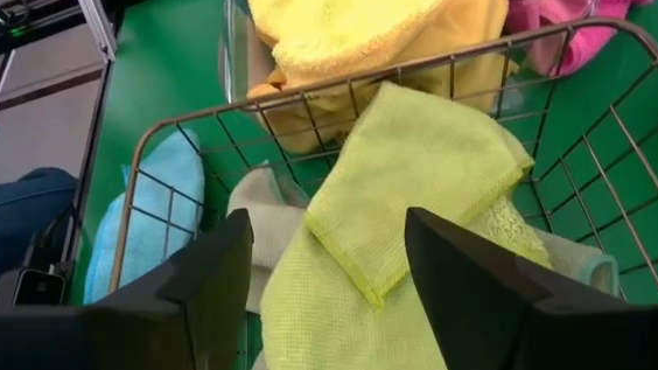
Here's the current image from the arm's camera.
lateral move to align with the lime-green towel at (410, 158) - 5 centimetres to the right
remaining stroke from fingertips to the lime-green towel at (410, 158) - 10 centimetres
